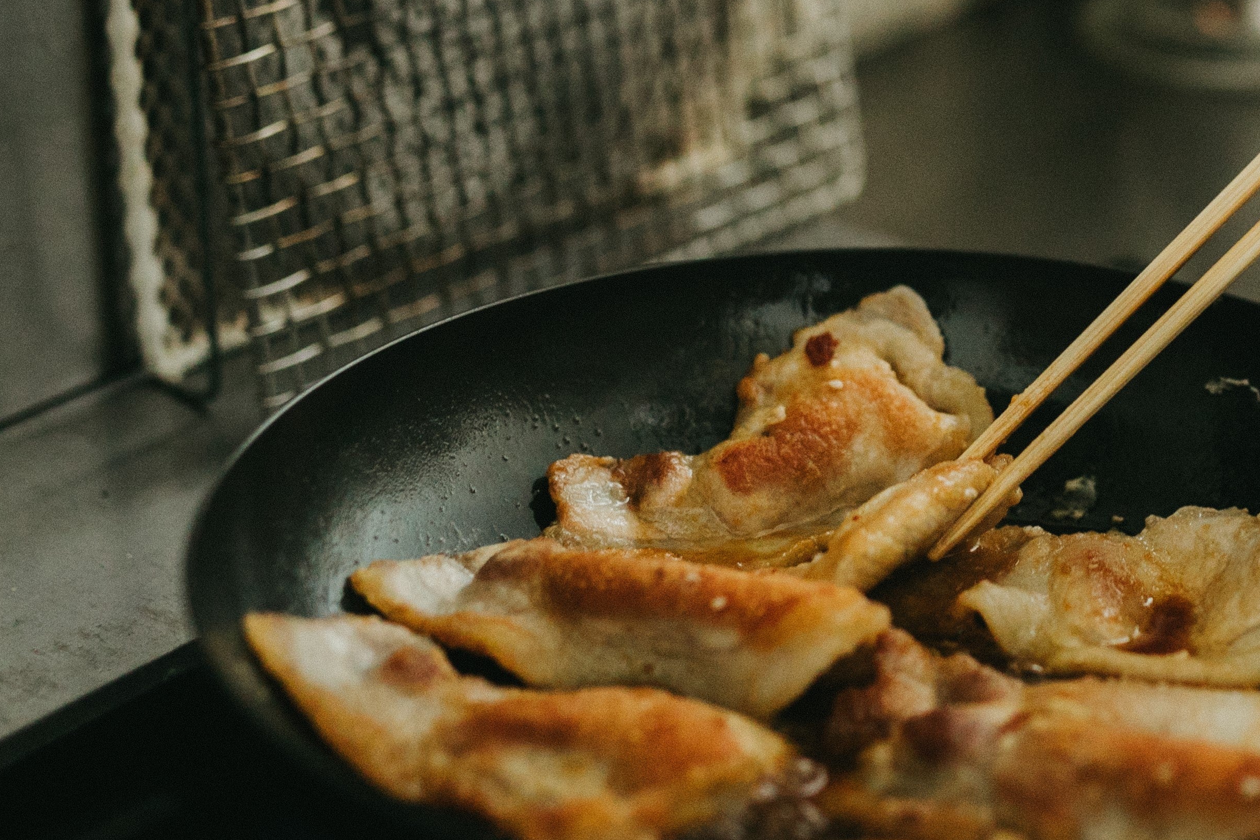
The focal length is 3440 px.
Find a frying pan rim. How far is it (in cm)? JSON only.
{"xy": [422, 818], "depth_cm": 64.0}
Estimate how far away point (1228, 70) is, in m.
1.207
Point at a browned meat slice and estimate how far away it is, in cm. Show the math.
Pixel: (542, 750)
Edges: (256, 652), (817, 834)
Span in pixels = √((817 − 256)² + (834 − 652)²) = 590 px
Physical span ≈ 11.9 cm
Depth = focal length × physical span / span in pixels = 3440 × 11.9 / 590 = 69.4 cm
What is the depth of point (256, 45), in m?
0.897
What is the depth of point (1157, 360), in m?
0.849
